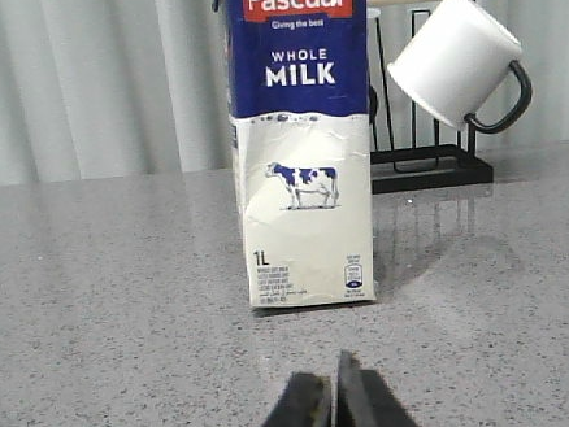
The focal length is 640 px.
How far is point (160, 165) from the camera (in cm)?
77.0
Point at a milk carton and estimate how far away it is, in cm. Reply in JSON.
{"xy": [298, 70], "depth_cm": 32.5}
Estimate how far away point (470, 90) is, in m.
0.555
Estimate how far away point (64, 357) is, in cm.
34.0
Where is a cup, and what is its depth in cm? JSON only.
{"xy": [463, 53], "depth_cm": 53.6}
